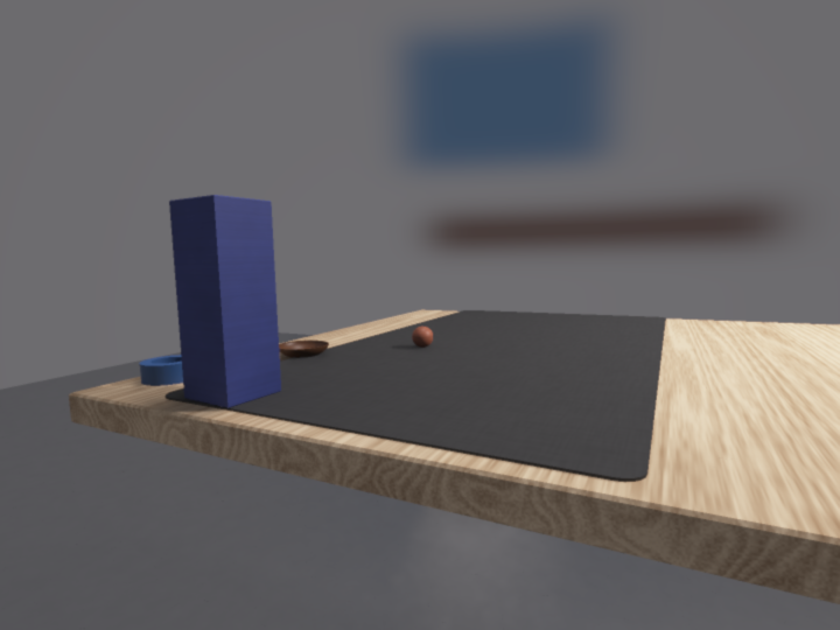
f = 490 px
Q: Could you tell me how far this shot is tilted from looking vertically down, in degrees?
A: 83°.
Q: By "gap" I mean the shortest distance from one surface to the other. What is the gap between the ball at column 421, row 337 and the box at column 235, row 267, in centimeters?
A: 21 centimetres.
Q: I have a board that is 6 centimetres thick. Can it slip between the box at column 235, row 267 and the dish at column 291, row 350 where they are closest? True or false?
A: True.
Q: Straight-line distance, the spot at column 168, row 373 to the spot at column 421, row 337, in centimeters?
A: 28 centimetres.
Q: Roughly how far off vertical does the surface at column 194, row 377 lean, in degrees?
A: 0°.
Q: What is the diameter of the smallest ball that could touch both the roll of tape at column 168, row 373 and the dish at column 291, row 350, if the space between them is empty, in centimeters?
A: 9 centimetres.
